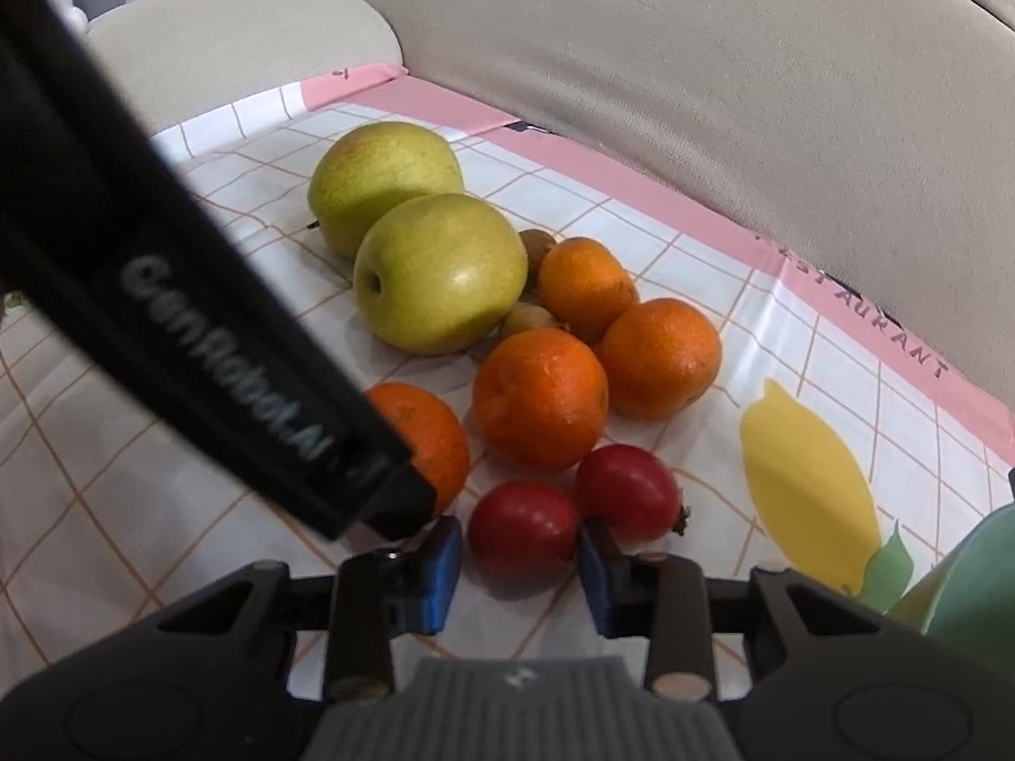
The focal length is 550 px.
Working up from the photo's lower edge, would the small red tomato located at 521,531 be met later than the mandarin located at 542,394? no
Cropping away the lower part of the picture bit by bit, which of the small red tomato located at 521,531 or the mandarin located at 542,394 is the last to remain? the mandarin
